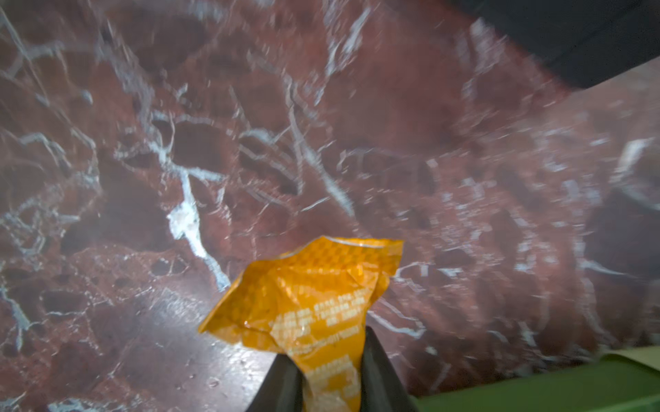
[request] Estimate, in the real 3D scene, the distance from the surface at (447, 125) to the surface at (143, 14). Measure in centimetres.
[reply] 25.1 cm
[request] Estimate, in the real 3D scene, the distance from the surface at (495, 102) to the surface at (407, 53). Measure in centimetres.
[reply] 8.5 cm
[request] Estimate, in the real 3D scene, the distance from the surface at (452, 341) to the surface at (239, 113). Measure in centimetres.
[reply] 23.2 cm
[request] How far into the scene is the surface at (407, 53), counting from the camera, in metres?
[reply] 0.193 m
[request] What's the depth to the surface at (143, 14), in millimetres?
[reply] 176 mm
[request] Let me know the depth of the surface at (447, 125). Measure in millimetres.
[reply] 192 mm
